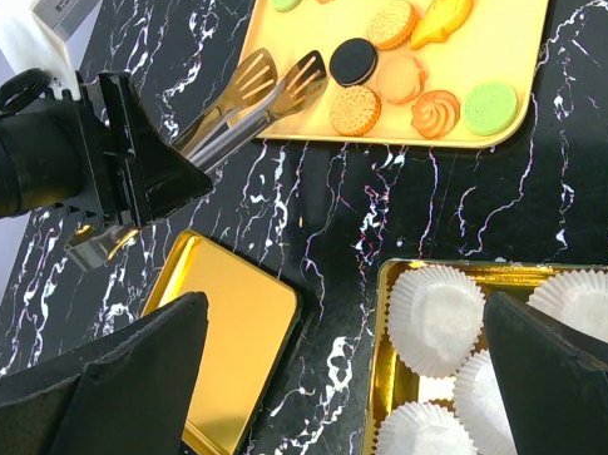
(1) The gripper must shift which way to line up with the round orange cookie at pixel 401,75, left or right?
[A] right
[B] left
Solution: A
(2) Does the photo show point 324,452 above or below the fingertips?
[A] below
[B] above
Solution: A
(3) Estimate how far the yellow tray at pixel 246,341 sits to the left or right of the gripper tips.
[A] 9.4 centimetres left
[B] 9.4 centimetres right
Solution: A
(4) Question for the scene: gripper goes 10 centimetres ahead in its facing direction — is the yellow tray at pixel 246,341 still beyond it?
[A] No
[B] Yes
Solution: B
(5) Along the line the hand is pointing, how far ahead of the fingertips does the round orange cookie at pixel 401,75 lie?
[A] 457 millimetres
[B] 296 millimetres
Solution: B
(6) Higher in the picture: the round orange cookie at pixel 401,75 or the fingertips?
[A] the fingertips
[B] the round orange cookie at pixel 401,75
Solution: B
